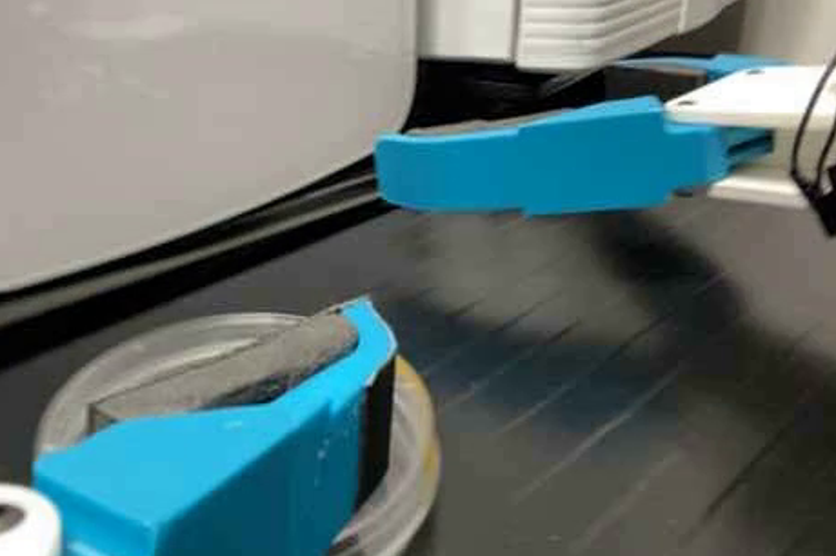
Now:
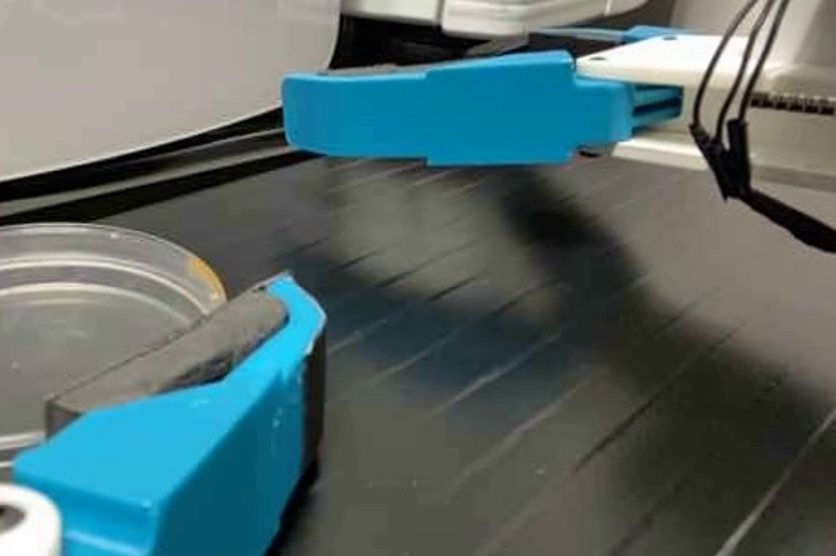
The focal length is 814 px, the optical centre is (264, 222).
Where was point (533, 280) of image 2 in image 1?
[642, 320]
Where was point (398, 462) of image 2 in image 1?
[536, 516]
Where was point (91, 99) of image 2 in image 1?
[195, 169]
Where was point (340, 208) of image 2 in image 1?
[444, 255]
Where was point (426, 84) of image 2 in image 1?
[519, 141]
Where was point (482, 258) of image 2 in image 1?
[588, 299]
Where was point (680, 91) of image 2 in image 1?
[773, 131]
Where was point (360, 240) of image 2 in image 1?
[468, 287]
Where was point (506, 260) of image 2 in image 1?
[611, 300]
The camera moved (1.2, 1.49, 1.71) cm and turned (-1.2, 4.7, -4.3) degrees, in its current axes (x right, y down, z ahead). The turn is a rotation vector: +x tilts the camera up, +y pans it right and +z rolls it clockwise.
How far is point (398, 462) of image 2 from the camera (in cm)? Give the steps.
In image 1: (536, 516)
Lens distortion: small
Corrected for the turn = (536, 516) rotated by (1.2, -4.7, 4.3) degrees = (441, 507)
Shift in y = 507 − 462 = 45 px
Pixels from centre = 507 − 222 = 285 px
Depth = (focal length × move down − pixels from centre × move ahead) / shift = (814 × 1.49 − 285 × 1.71) / 45 = (1212.86 − 487.35) / 45 = 725.51 / 45 = 16.1 cm
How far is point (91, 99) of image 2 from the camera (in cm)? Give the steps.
In image 1: (195, 169)
Lens distortion: small
Corrected for the turn = (195, 169) rotated by (1.2, -4.7, 4.3) degrees = (132, 144)
Shift in y = 144 − 99 = 45 px
Pixels from centre = 144 − 222 = -78 px
Depth = (focal length × move down − pixels from centre × move ahead) / shift = (814 × 1.49 − (-78) × 1.71) / 45 = (1212.86 − (-133.38)) / 45 = 1346.24 / 45 = 29.9 cm
